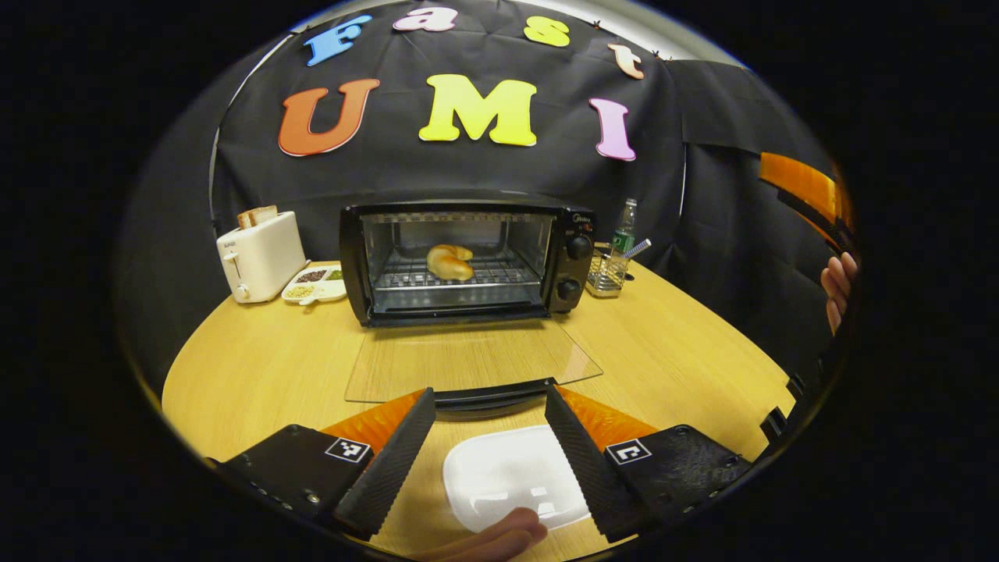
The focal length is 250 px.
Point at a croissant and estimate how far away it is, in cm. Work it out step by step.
Position in the image: (446, 256)
Edges: (426, 261), (466, 263)
Size in pixels = √((466 − 426)² + (263 − 261)²) = 40 px
Actual size ≈ 5.4 cm
Distance = focal length × actual size / size in pixels = 250 × 5.4 / 40 = 33.8 cm
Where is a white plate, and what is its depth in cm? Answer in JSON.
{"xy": [508, 471], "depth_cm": 14.9}
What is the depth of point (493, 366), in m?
0.279
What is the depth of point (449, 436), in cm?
18.9
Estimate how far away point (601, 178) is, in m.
0.684
